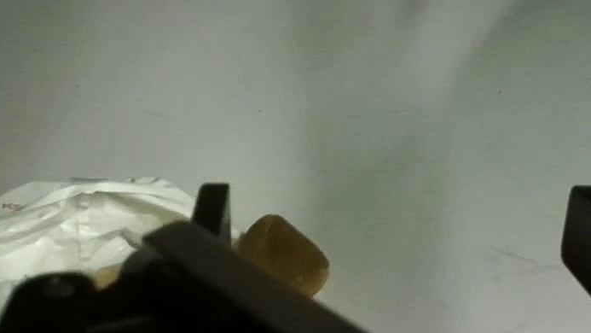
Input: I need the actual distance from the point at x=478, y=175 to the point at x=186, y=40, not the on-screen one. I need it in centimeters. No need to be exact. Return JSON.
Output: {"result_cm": 20}
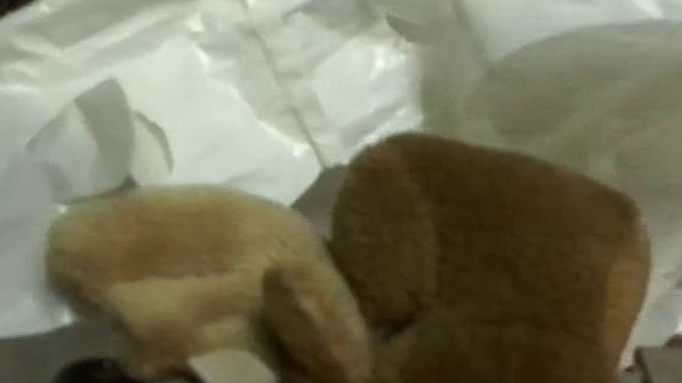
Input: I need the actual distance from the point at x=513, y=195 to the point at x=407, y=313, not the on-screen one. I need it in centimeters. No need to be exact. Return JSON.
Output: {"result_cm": 2}
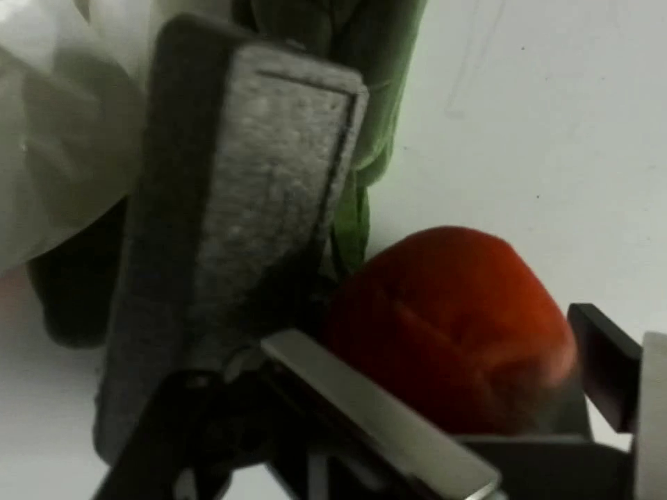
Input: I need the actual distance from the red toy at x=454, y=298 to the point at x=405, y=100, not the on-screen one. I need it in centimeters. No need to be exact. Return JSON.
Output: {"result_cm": 9}
